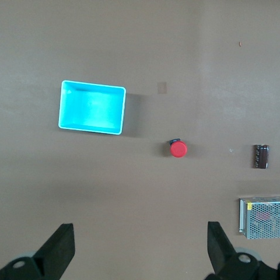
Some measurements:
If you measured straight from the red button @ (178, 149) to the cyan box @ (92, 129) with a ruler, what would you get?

roughly 21.2 cm

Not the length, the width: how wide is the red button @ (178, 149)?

About 4.0 cm.

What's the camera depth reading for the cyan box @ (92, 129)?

54.6 cm or so.

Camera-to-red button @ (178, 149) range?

I'd estimate 52.1 cm.

